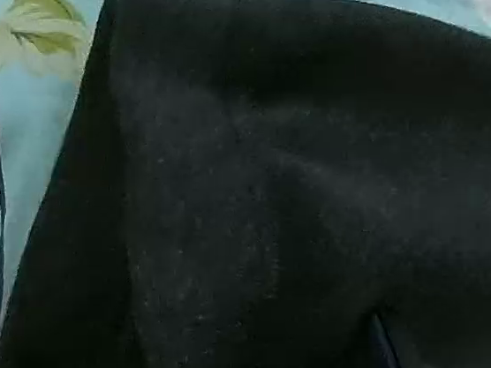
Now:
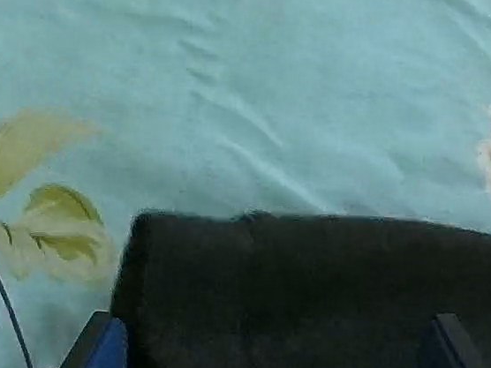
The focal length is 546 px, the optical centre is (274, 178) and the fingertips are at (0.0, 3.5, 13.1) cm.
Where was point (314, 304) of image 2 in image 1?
[303, 77]
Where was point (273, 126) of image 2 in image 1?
out of view
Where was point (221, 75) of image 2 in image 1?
out of view
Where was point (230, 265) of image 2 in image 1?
[210, 24]
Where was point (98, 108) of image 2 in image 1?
out of view
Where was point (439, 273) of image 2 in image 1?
[438, 68]
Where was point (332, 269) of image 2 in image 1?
[321, 46]
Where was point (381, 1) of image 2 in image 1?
out of view
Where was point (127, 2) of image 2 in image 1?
out of view
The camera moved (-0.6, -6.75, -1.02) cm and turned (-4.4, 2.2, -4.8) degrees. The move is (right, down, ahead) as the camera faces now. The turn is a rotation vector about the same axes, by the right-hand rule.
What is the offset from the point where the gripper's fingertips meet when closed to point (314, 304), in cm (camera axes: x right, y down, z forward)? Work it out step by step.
Match in image 1: (303, 77)
Lens distortion: small
Without the rotation = (303, 77) rotated by (4.4, -2.2, 4.8) degrees = (293, 35)
Shift in y = 35 - 304 = -269 px
Pixels from centre = 35 - 178 = -143 px
Depth = (focal length · move down - pixels from centre · move ahead) / shift = (546 · (-6.75) - (-143) · (-1.02)) / (-269) = (-3685.5 - 145.86) / (-269) = -3831.36 / (-269) = 14.2 cm
Right of the camera = (x - centre x) · depth / focal length = (314 - 274) · 14.2 / 546 = 1.0 cm
Down from the camera = (y - centre y) · depth / focal length = (304 - 178) · 14.2 / 546 = 3.3 cm
Offset = (right, down, depth) - fingertips = (1.0, 3.3, 14.2) - (0.0, 3.5, 13.1) = (1.0, -0.2, 1.1) cm
Between the fingers? maybe
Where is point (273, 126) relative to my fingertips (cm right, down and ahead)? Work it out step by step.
Match in image 1: out of view, so can't triangulate
Estimated depth ≈ 15.8 cm
Right of the camera = (x - centre x) · depth / focal length = (273 - 274) · 15.8 / 546 = 0.0 cm
Down from the camera = (y - centre y) · depth / focal length = (126 - 178) · 15.8 / 546 = -1.5 cm
Offset = (right, down, depth) - fingertips = (0.0, -1.5, 15.8) - (0.0, 3.5, 13.1) = (0.0, -5.0, 2.7) cm
Between the fingers? no
